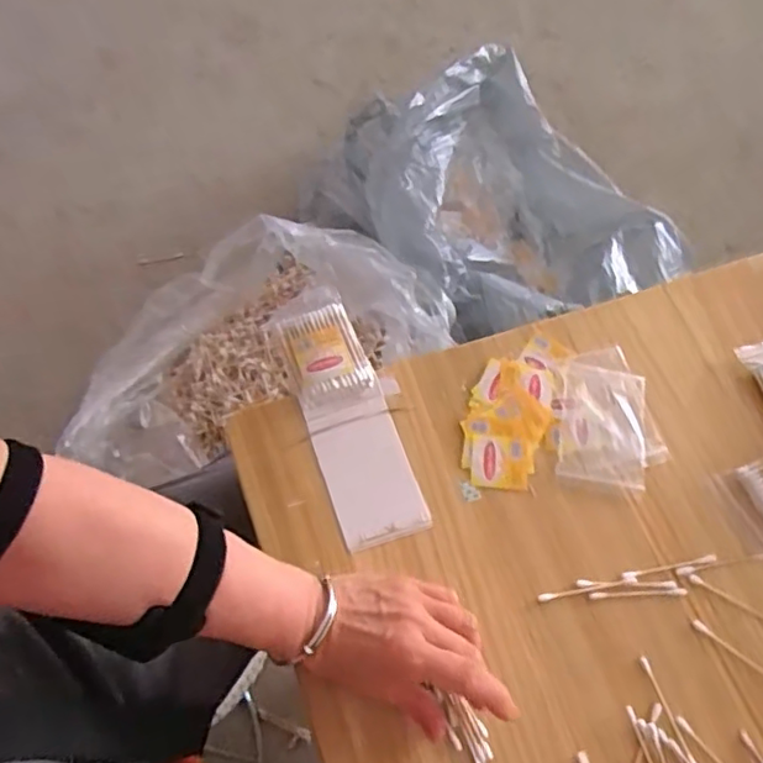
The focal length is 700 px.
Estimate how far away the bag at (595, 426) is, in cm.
51.7
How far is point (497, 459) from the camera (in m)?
0.501
